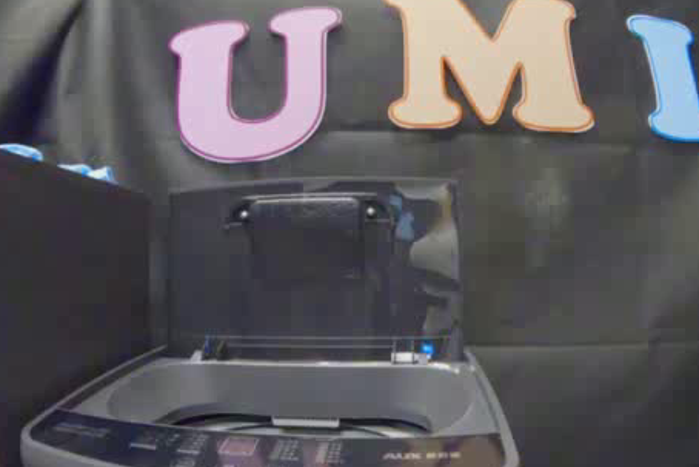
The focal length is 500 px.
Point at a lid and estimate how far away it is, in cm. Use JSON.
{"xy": [311, 261], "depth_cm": 56.2}
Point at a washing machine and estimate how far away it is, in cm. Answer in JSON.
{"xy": [311, 387], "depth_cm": 49.9}
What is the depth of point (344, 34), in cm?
70.4
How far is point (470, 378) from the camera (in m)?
0.474
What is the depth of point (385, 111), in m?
0.721
